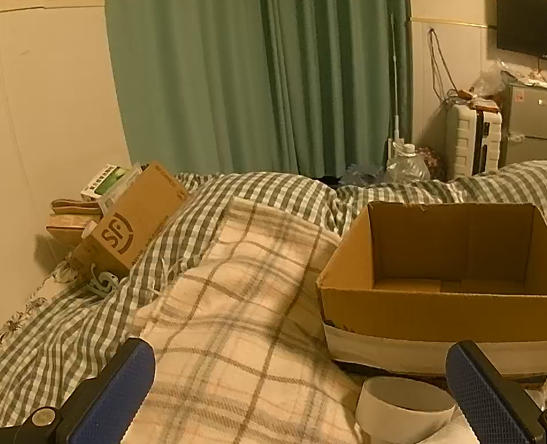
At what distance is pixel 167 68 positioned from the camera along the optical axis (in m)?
1.099

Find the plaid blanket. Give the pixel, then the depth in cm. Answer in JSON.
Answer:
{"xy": [226, 423], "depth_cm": 22.2}

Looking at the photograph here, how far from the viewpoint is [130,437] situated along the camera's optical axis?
0.212 metres

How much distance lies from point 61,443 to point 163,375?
22.5 cm

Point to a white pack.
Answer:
(108, 182)

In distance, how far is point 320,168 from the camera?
2.510m

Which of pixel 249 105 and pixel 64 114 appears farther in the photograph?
pixel 249 105

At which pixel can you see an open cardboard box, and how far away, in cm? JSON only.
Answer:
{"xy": [444, 314], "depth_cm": 24.1}

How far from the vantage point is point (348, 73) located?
2.162 m

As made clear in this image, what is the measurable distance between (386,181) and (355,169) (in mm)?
390

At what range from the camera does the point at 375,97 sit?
7.191ft

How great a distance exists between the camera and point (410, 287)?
42.4cm

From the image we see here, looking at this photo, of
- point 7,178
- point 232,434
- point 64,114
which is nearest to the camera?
point 232,434

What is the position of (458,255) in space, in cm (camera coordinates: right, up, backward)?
(23.2, -4.1, -40.0)

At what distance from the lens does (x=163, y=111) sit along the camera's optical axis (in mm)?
1121

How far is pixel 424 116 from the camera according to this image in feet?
6.972

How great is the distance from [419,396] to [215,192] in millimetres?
402

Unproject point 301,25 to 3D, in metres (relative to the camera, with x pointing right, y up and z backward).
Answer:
(0.160, 1.299, -2.076)

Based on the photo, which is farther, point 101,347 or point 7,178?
point 7,178

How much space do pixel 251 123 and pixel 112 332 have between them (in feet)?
5.152

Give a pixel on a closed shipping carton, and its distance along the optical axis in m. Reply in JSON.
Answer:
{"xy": [134, 222], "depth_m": 0.534}
